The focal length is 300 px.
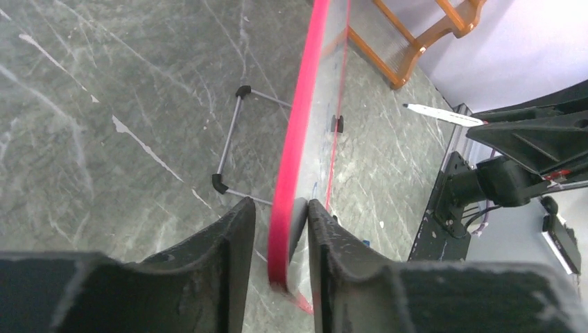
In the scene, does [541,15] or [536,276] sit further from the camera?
[541,15]

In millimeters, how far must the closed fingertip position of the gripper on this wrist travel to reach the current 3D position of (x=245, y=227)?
38

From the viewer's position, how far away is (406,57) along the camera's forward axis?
2.129 feet

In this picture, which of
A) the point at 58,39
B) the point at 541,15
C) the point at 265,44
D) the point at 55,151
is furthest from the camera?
the point at 541,15

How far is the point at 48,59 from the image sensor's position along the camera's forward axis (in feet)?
0.978

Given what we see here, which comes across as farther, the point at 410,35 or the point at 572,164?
the point at 410,35

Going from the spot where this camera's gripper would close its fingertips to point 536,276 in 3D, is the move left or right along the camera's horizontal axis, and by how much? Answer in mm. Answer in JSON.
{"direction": "right", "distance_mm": 34}

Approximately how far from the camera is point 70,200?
0.893ft

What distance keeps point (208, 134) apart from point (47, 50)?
17.8cm

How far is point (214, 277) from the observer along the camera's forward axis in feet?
0.214

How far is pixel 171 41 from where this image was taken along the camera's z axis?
37.7 cm

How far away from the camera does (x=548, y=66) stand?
2.061 feet

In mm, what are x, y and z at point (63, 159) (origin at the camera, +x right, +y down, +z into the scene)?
(-216, -8, 278)

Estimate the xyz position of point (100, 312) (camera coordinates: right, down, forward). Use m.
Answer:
(-0.021, 0.016, 0.033)

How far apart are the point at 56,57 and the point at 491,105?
856 mm

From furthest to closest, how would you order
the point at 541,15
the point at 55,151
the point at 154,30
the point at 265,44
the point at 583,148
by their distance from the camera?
the point at 541,15
the point at 265,44
the point at 154,30
the point at 55,151
the point at 583,148

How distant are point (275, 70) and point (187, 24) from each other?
0.446 feet

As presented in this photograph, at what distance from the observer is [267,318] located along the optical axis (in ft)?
1.097

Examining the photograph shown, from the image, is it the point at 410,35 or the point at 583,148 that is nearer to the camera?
the point at 583,148

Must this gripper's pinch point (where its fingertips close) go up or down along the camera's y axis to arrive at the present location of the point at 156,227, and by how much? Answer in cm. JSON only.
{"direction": "down", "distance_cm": 4.3}

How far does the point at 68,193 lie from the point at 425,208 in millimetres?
529

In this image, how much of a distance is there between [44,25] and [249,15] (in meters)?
0.263

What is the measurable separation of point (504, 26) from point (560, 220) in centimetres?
54.9

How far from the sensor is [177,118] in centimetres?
35.1

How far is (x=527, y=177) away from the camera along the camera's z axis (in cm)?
47.7

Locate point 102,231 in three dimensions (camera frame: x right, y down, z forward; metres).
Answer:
(-0.179, 0.059, 0.278)

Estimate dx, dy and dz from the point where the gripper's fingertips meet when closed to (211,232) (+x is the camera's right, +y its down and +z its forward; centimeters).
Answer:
(-2.1, 0.4, -5.0)
